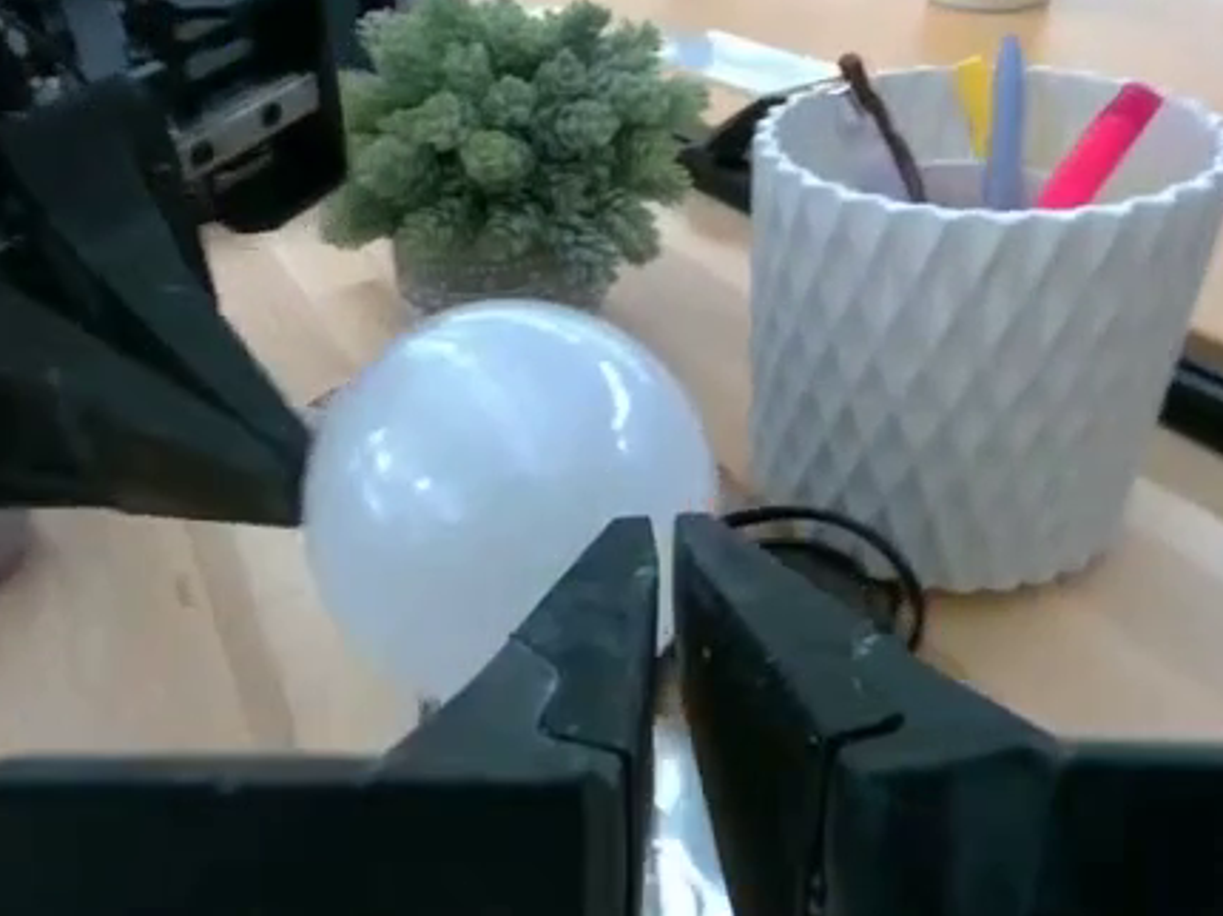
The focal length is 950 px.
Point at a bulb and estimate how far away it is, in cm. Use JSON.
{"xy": [493, 476], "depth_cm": 11.7}
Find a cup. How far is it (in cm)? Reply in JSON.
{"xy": [996, 334], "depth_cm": 20.8}
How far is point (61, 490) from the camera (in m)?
0.137
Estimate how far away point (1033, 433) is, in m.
0.223
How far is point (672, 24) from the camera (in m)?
0.824
